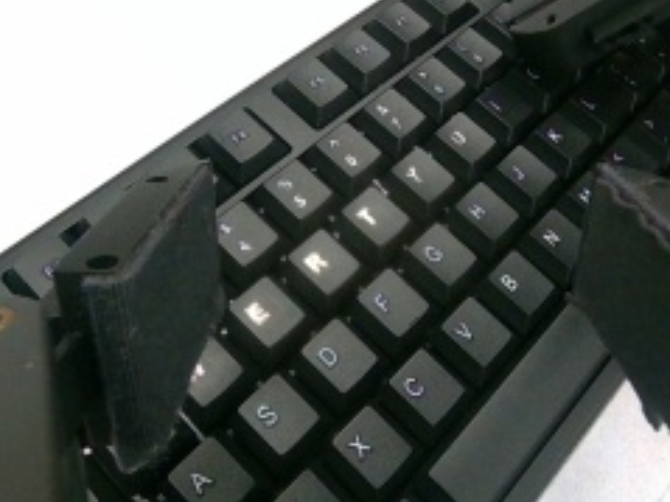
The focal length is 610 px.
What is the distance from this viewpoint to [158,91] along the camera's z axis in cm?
19.3

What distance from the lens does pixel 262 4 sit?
217 mm

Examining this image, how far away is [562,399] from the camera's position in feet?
0.46

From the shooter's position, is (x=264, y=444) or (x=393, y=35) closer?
(x=264, y=444)

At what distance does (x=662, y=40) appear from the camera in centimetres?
19.8

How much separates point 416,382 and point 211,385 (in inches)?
1.79

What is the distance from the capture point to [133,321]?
0.08 meters

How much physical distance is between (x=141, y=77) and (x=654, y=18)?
15.1 centimetres

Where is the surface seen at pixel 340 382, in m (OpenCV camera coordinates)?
(0.001, 0.029, 0.135)

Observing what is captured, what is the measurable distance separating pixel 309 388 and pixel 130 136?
97mm

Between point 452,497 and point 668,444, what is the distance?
0.07 m

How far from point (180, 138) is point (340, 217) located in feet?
0.16

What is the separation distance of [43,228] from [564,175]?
13.8 centimetres

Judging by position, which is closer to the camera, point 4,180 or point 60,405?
point 60,405

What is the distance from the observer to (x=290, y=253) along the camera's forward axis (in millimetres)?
153

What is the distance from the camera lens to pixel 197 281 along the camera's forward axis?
103mm

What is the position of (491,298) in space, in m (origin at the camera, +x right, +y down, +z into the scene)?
(0.039, 0.012, 0.151)

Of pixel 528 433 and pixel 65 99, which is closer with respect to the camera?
pixel 528 433

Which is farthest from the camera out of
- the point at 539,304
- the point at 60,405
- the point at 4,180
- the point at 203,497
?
the point at 4,180

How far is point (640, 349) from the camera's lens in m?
0.09

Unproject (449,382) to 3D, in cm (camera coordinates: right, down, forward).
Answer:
(2.7, 3.0, 13.9)

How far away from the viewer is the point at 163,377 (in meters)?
0.09

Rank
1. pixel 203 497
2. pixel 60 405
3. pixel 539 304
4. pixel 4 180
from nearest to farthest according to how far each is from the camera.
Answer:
pixel 60 405 → pixel 203 497 → pixel 539 304 → pixel 4 180
